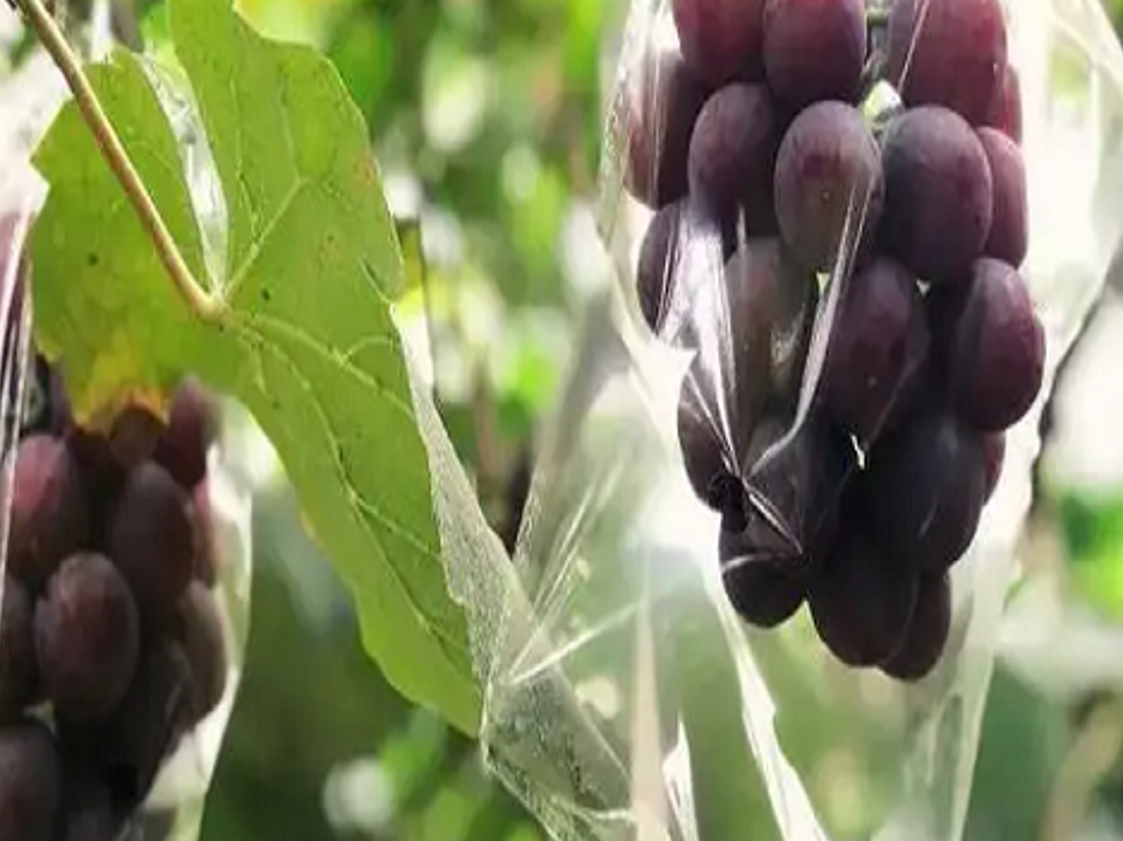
Report the longest visible dimension of the single grape near x=875, y=351. I need it in m. Roughly is fine. Reply in plain English.
=> 0.03 m.
If I'm looking through this camera, how far away is the single grape near x=875, y=351? I need it in m. Roughly is fine. Reply in plain English.
=> Looks like 0.51 m.
If I'm looking through this camera, how far away is the second grape bunch in bag near x=834, y=247? I need it in m. Roughly is fine. Reply in plain English.
=> About 0.51 m.
